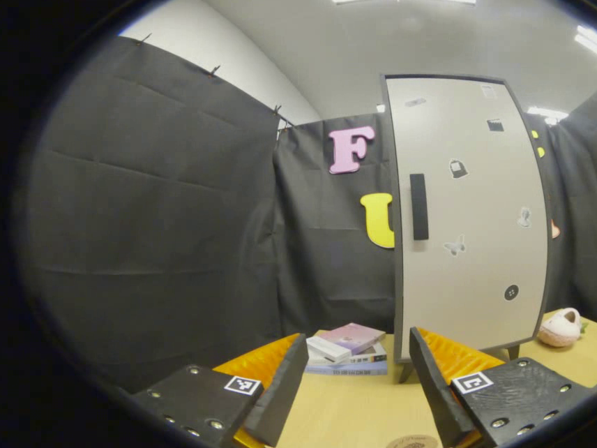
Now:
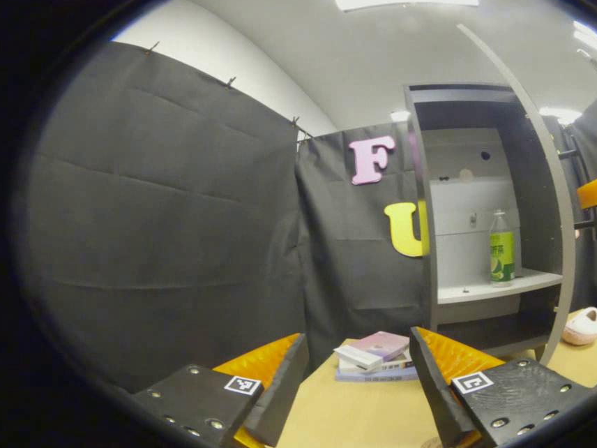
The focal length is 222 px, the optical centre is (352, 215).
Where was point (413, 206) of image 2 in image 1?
[390, 197]
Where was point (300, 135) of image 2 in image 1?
[281, 124]
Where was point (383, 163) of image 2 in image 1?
[361, 153]
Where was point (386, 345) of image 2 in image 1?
[355, 338]
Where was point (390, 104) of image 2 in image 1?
[375, 94]
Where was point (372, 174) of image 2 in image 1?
[350, 164]
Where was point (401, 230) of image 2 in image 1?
[376, 221]
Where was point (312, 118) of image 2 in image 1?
[295, 106]
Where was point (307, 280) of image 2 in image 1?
[281, 270]
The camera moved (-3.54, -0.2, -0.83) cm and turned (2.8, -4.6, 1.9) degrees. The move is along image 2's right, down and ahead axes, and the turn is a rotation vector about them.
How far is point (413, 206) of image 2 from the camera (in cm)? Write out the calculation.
In image 1: (390, 197)
Lens distortion: small
Without the rotation = (390, 197) rotated by (-2.8, 4.6, -1.9) degrees = (408, 206)
Shift in x = 408 - 413 = -5 px, too small to triangulate
Depth by eye ≈ 118.0 cm
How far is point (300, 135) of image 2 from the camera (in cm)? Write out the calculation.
In image 1: (281, 124)
Lens distortion: too large to triangulate
Depth by eye ≈ 165.4 cm
